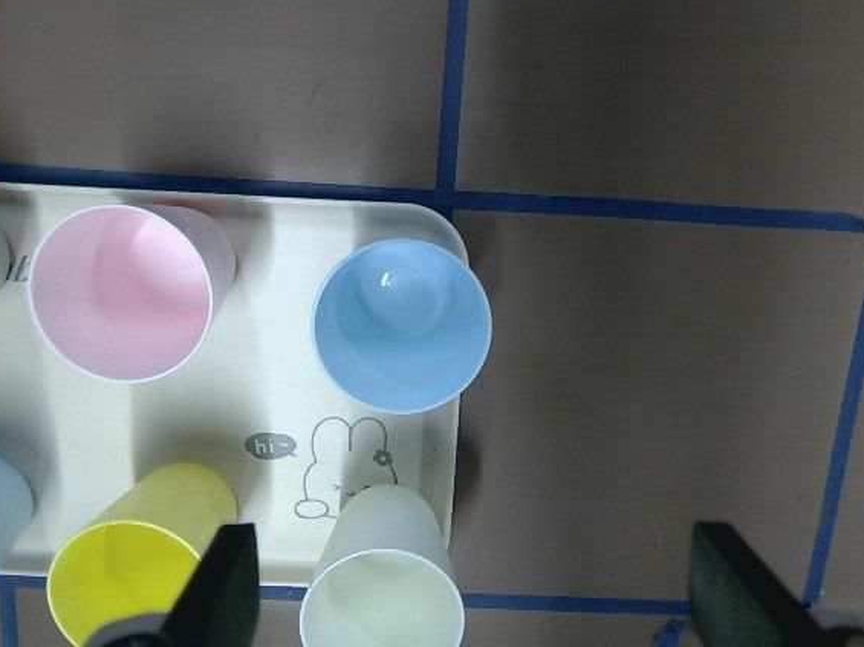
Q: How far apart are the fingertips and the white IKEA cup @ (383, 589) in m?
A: It's 0.27 m.
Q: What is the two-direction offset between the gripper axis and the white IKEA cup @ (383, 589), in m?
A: It's 0.04 m left and 0.14 m down in the gripper's frame.
